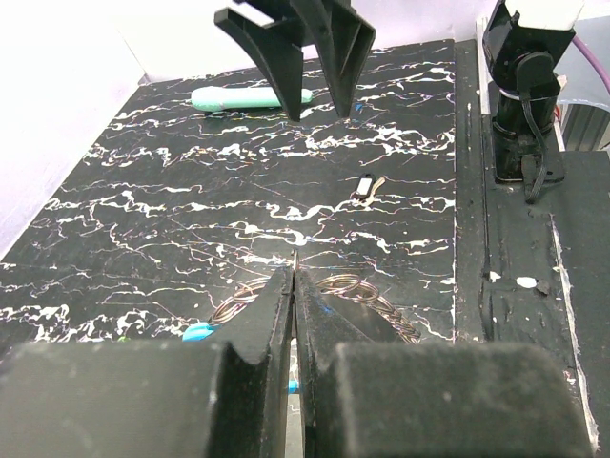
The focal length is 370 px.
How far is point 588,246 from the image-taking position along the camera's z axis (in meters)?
0.363

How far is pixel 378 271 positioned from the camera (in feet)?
1.354

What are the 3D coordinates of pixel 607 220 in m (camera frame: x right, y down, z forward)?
(0.314, -0.011, 0.373)

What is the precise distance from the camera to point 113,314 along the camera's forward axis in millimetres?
480

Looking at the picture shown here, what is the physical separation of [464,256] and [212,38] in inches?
27.23

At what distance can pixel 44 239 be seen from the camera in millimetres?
621

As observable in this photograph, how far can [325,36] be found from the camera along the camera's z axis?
0.300 metres

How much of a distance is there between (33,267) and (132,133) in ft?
1.061

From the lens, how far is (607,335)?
1.030 ft

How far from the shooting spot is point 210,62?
2.757ft

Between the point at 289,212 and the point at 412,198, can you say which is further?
the point at 289,212

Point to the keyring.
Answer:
[349,285]

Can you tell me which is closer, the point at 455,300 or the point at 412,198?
the point at 455,300

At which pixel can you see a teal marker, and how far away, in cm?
(246, 97), 66.8 cm

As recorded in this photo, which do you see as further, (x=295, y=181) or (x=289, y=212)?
(x=295, y=181)

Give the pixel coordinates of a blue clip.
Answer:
[198,331]

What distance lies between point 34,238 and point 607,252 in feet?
2.623

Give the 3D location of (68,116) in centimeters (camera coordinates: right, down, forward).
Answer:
(-45.9, -23.0, 73.7)

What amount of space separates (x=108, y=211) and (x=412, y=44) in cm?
61.0

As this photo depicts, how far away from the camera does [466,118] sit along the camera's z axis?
0.526 meters
